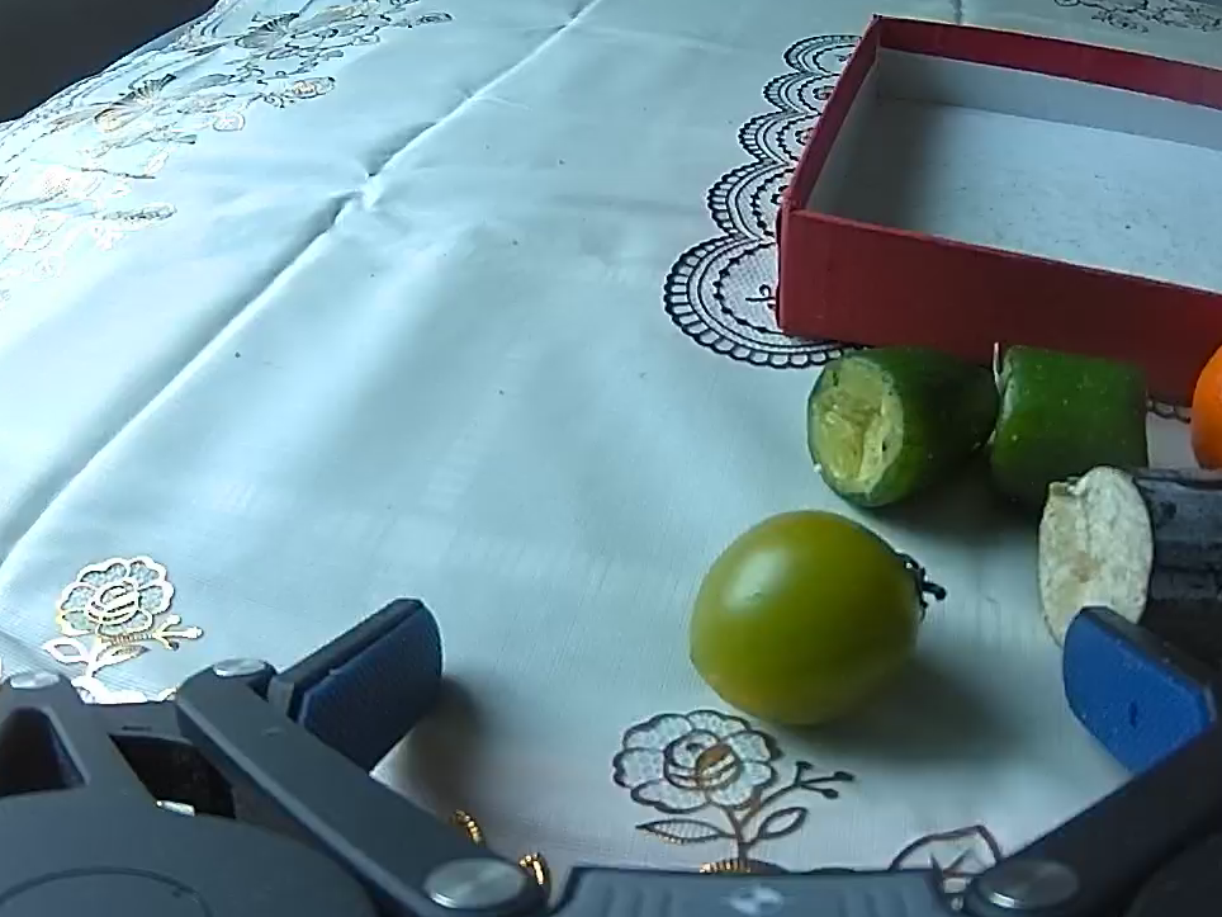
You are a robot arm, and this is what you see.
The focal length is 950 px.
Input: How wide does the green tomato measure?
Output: The green tomato: about 0.032 metres.
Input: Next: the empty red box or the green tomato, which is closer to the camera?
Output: It looks like the green tomato is nearer.
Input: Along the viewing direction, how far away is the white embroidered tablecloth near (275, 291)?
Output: The camera is 0.248 metres from the white embroidered tablecloth.
